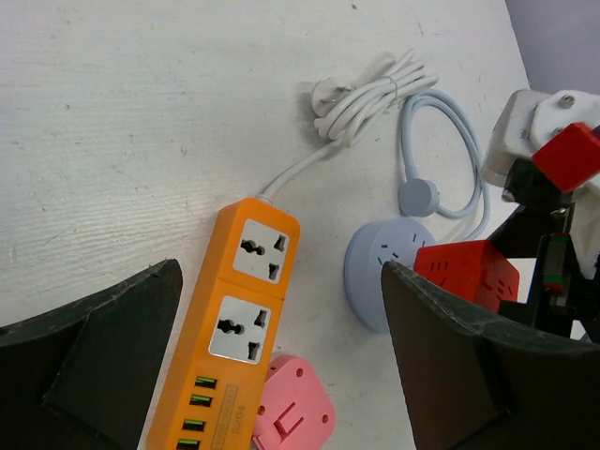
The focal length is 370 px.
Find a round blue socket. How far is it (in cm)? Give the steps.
Position in the image: (395, 239)
Endpoints: (355, 314), (405, 217)
Apparent span = sqrt((405 - 355)**2 + (314 - 217)**2) = 109 px
Actual span ~ 9.3 cm
Depth = focal length * actual span / apparent span = 370 * 9.3 / 109 = 31.6 cm
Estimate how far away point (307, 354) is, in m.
0.28
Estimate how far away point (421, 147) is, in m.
0.40
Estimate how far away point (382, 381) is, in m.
0.31
